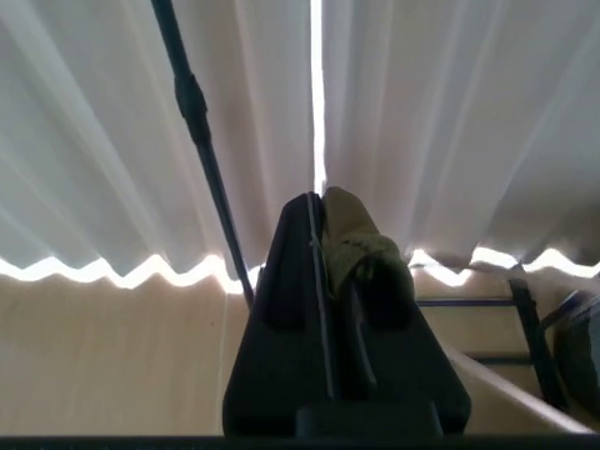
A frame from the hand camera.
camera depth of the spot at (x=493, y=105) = 75.5 cm
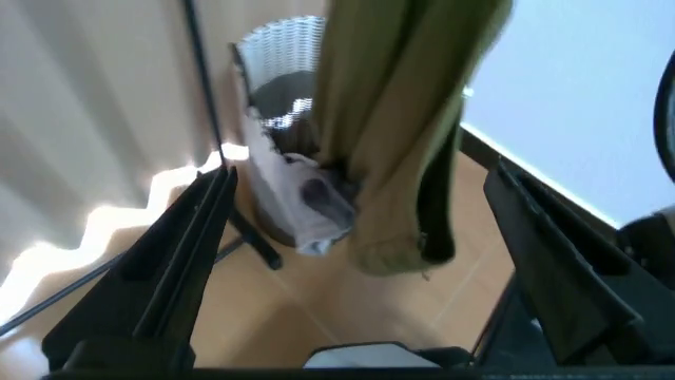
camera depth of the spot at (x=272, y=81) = 91.7 cm
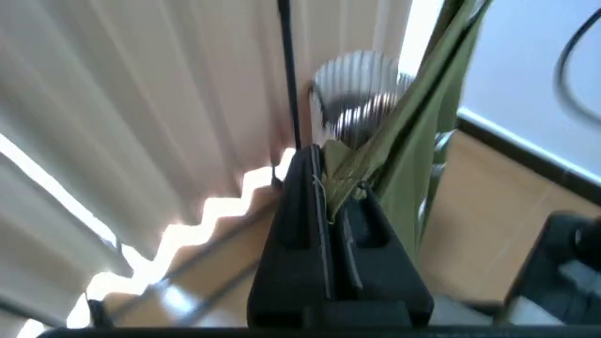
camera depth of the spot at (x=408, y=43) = 144.2 cm
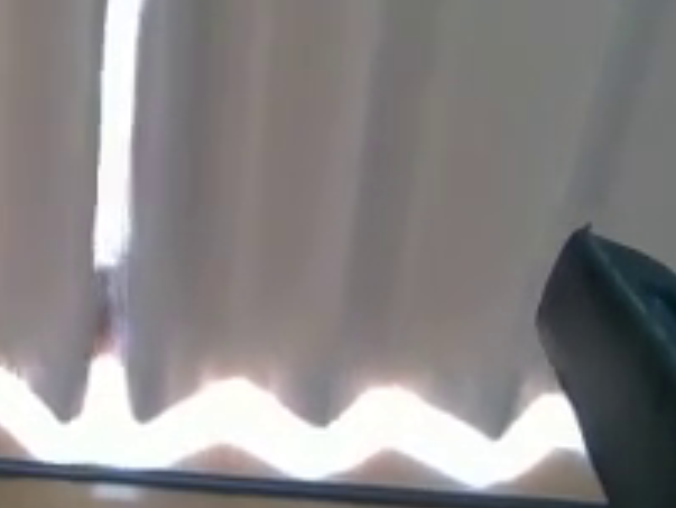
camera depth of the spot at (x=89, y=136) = 101.1 cm
